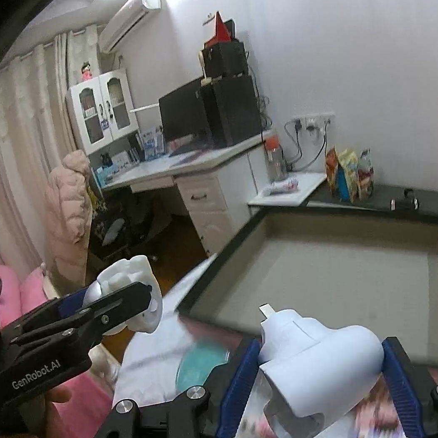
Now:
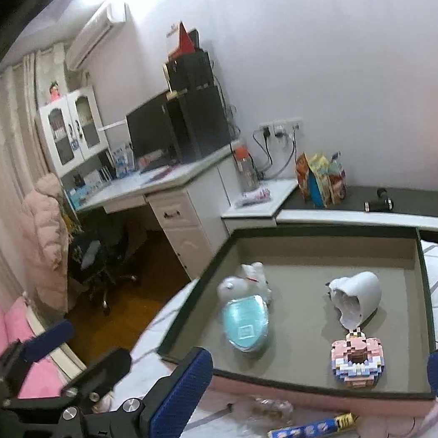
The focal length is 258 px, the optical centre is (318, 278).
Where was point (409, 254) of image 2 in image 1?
[434, 240]
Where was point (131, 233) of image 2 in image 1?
[156, 214]
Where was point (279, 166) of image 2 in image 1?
[309, 159]
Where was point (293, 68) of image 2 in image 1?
[327, 64]
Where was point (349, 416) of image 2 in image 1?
hidden
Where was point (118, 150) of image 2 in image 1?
[148, 133]
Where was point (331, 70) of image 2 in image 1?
[365, 68]
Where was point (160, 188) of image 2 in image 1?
[189, 171]
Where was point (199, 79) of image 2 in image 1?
[234, 67]
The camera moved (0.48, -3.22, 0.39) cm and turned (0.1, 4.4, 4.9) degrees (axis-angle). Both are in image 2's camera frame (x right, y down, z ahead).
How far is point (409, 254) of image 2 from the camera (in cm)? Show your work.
Same point in image 1: (434, 240)
Lens distortion: too large to triangulate
Depth ≈ 35.6 cm
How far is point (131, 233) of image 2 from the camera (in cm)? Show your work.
Same point in image 1: (156, 214)
Lens distortion: too large to triangulate
Depth ≈ 195.6 cm
